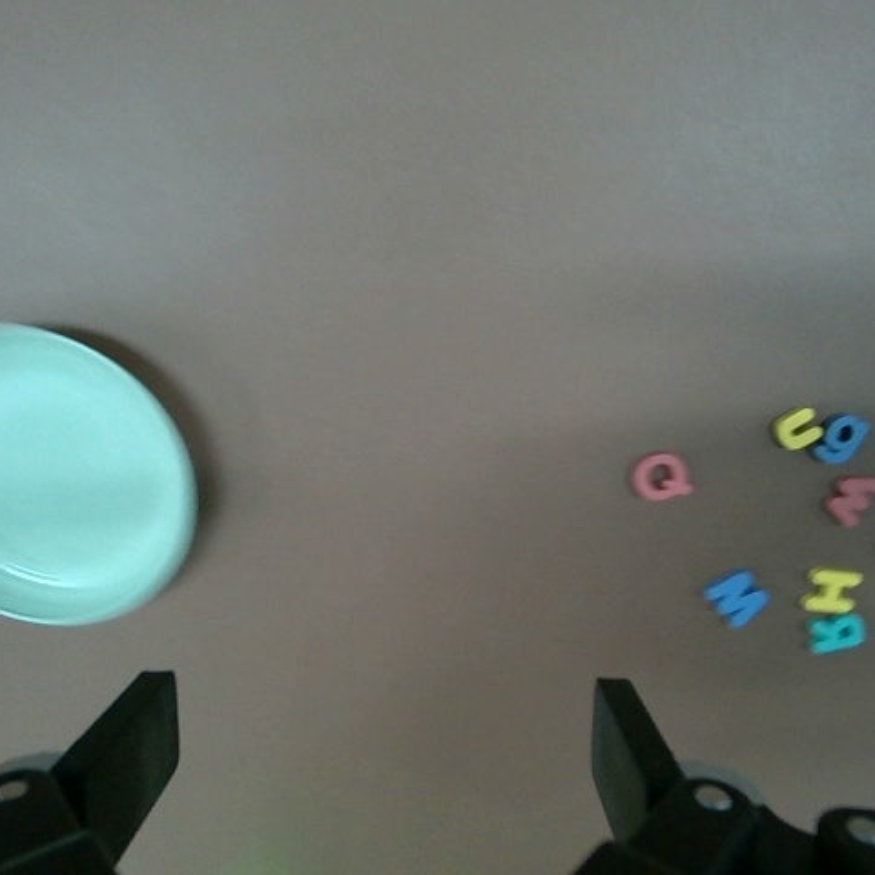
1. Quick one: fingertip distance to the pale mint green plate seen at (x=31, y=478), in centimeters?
Approximately 39.6 centimeters
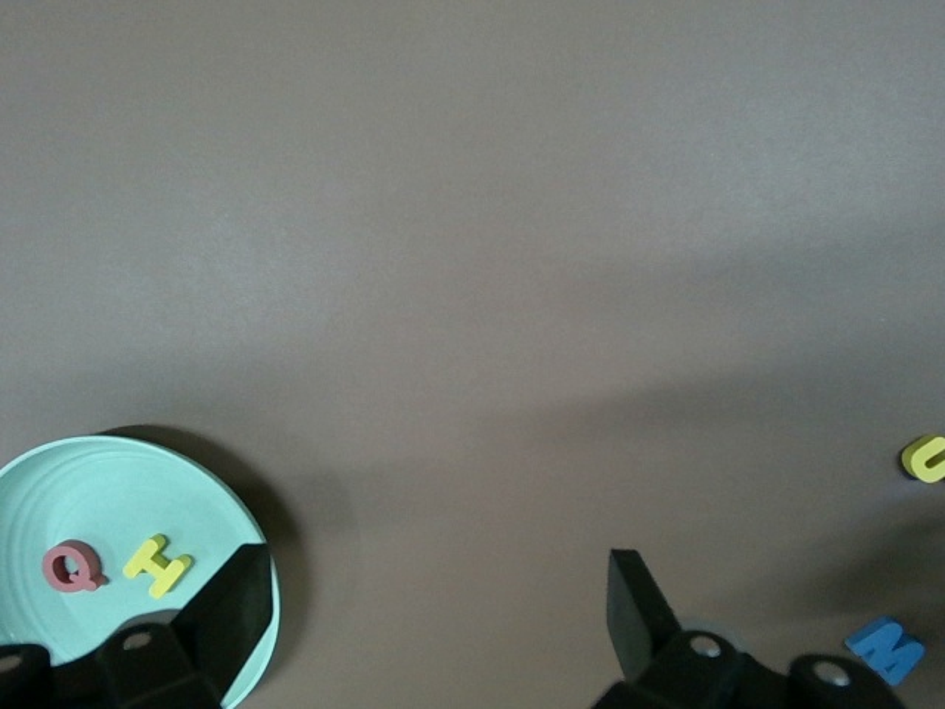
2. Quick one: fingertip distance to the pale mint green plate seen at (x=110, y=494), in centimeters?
Approximately 29.3 centimeters
